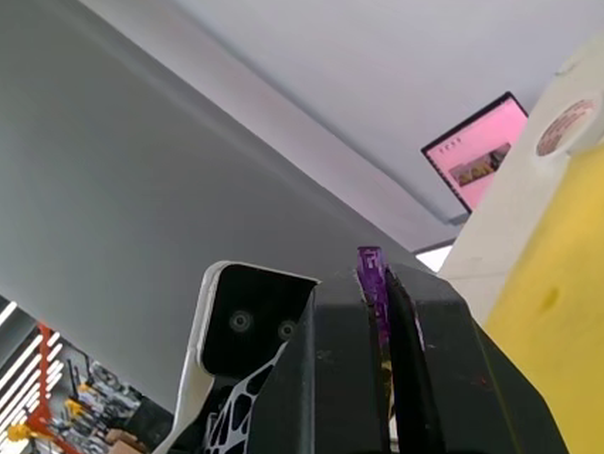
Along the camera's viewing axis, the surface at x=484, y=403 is 62 mm out.
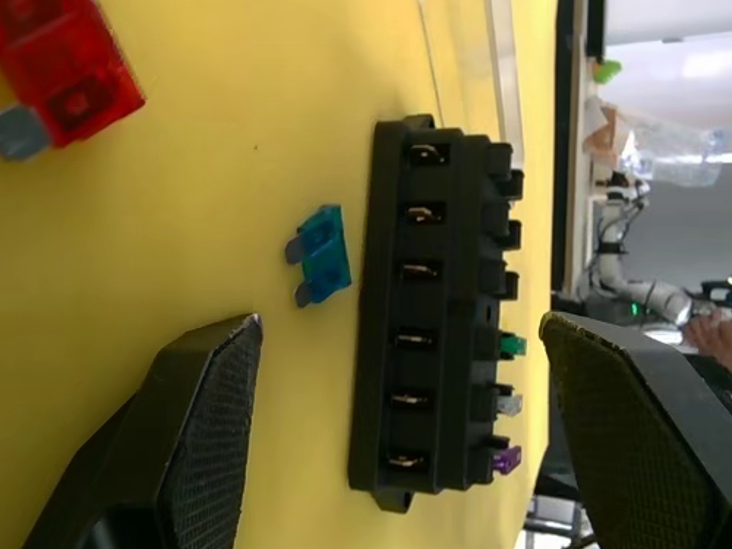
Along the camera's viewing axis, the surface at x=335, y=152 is 130 mm out.
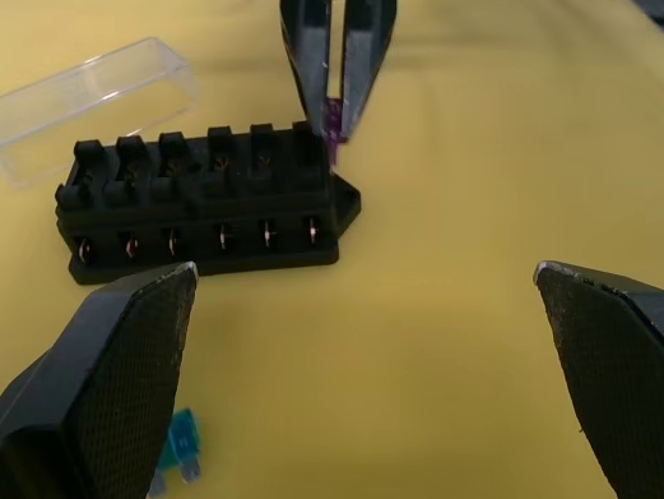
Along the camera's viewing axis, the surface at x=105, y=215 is 162 mm out.
